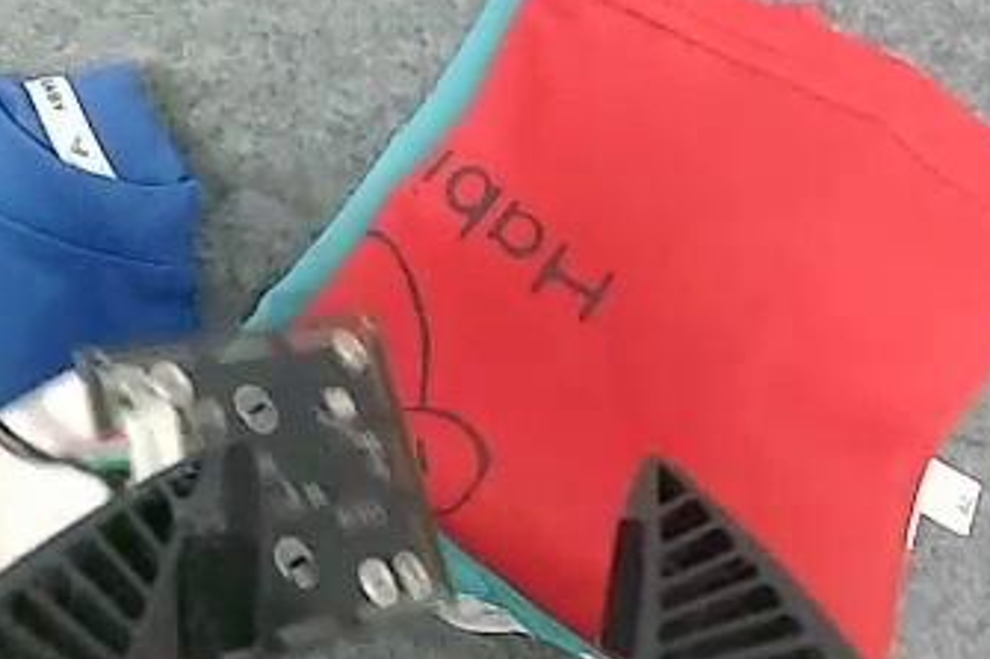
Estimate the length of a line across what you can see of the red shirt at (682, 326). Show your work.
Physical span ≈ 14.9 cm
Endpoints: (381, 156), (926, 465)
Apparent span = √((926 − 381)² + (465 − 156)²) = 627 px
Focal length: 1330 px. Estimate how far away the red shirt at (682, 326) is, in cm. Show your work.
Depth = focal length × physical span / apparent span = 1330 × 14.9 / 627 = 31.6 cm
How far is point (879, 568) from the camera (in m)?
0.29
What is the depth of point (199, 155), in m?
0.37
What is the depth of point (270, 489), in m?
0.15
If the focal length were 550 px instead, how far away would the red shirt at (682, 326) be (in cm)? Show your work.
Depth = focal length × physical span / apparent span = 550 × 14.9 / 627 = 13.1 cm
